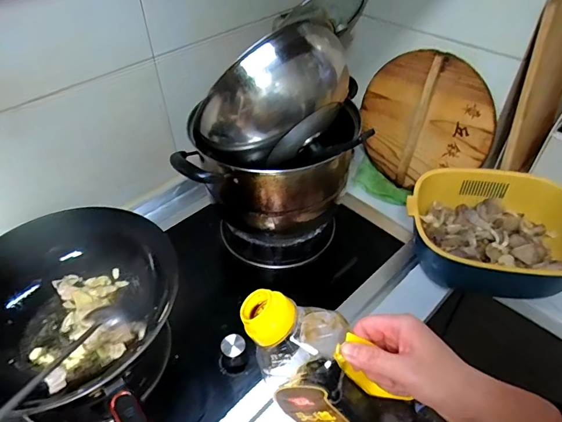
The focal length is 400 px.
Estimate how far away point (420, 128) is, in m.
0.872
